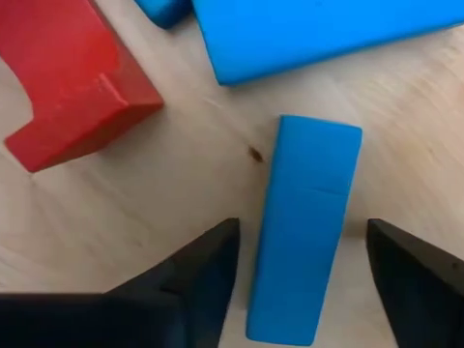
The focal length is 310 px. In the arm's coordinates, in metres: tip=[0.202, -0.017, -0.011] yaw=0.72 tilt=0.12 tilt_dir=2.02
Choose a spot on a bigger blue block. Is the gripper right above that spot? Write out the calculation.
Bigger blue block: at (334, 29)
Going straight down, the gripper lands at: (303, 228)
Error right in the picture: about 0.004 m
Error up in the picture: about 0.062 m
Picture right, in the arm's axes = (cos(yaw), sin(yaw)) = (cos(0.72), sin(0.72)) = (0.752, 0.659)
Picture up, in the arm's axes = (-sin(yaw), cos(yaw)) = (-0.659, 0.752)
Move = error right * picture right + error up * picture up = 0.004 * (0.752, 0.659) + 0.062 * (-0.659, 0.752) = (-0.038, 0.049) m
Target = tip + move = (0.202, -0.017) + (-0.038, 0.049) = (0.164, 0.032) m
Distance to move = sqrt((-0.038)^2 + 0.049^2) = 0.062 m
Lined up (within 0.02 m)? 0.062 >= 0.02, so no
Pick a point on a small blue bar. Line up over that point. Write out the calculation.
Small blue bar: at (306, 227)
Going straight down, the gripper lands at: (303, 228)
Error right in the picture: about -0.001 m
Error up in the picture: about 0.006 m
Picture right, in the arm's axes = (cos(yaw), sin(yaw)) = (cos(0.72), sin(0.72)) = (0.752, 0.659)
Picture up, in the arm's axes = (-sin(yaw), cos(yaw)) = (-0.659, 0.752)
Move = error right * picture right + error up * picture up = -0.001 * (0.752, 0.659) + 0.006 * (-0.659, 0.752) = (-0.005, 0.004) m
Target = tip + move = (0.202, -0.017) + (-0.005, 0.004) = (0.197, -0.013) m
Distance to move = sqrt((-0.005)^2 + 0.004^2) = 0.006 m
Lined up before moving (within 0.02 m)? 0.006 < 0.02, so yes
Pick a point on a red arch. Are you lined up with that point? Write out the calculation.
Red arch: at (64, 82)
Going straight down, the gripper lands at: (303, 228)
Error right in the picture: about -0.065 m
Error up in the picture: about 0.047 m
Picture right, in the arm's axes = (cos(yaw), sin(yaw)) = (cos(0.72), sin(0.72)) = (0.752, 0.659)
Picture up, in the arm's axes = (-sin(yaw), cos(yaw)) = (-0.659, 0.752)
Move = error right * picture right + error up * picture up = -0.065 * (0.752, 0.659) + 0.047 * (-0.659, 0.752) = (-0.080, -0.007) m
Target = tip + move = (0.202, -0.017) + (-0.080, -0.007) = (0.122, -0.024) m
Distance to move = sqrt((-0.080)^2 + (-0.007)^2) = 0.080 m
Lined up (within 0.02 m)? 0.080 >= 0.02, so no
